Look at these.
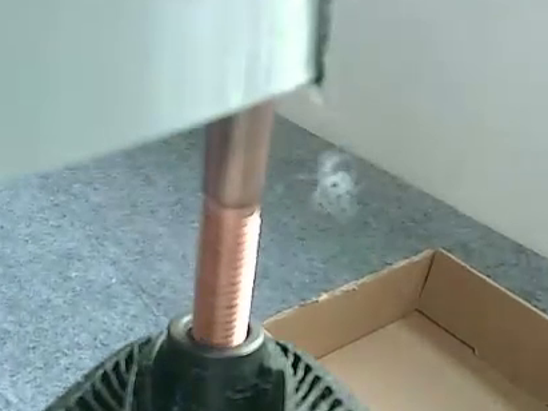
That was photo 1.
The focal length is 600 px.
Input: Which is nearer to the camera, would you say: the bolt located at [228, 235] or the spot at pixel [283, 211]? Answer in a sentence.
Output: The bolt located at [228, 235] is closest.
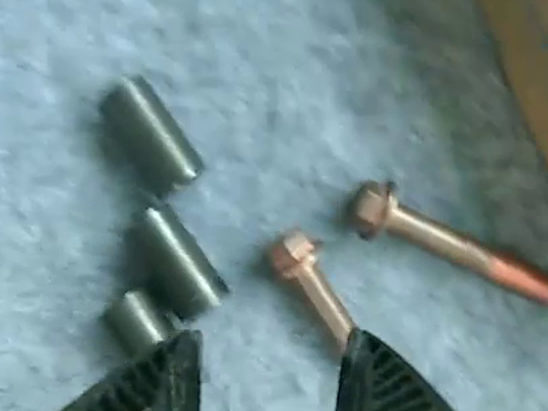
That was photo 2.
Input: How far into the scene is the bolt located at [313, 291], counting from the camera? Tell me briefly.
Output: Maybe 184 mm.
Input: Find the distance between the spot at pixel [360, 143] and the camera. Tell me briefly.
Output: 199 mm or so.
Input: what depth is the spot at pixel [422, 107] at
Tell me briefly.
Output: Approximately 201 mm.
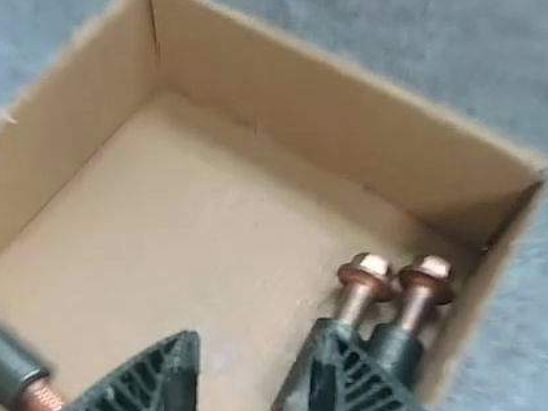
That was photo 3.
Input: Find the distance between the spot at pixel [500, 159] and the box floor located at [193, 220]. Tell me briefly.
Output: Roughly 110 mm in a straight line.
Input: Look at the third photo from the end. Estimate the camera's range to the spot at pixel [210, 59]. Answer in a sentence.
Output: The depth is 74 mm.
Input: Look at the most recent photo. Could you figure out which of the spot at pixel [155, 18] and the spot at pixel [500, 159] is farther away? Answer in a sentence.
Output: The spot at pixel [155, 18] is further.
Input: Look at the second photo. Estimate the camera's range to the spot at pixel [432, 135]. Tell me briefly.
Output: 201 mm, roughly.
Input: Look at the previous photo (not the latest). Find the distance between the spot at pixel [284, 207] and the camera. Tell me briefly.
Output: Close to 195 mm.
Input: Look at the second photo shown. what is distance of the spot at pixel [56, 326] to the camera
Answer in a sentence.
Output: I'd say 186 mm.
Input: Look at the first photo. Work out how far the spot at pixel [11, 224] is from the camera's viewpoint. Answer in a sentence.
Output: That's 447 mm.
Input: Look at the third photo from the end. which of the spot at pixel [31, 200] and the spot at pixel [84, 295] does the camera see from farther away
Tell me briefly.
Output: The spot at pixel [31, 200], I'd say.
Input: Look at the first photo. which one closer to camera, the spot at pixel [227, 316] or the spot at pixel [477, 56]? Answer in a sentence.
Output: The spot at pixel [227, 316] is closer to the camera.
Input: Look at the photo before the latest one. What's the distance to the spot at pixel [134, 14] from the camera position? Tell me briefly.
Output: Maybe 193 mm.
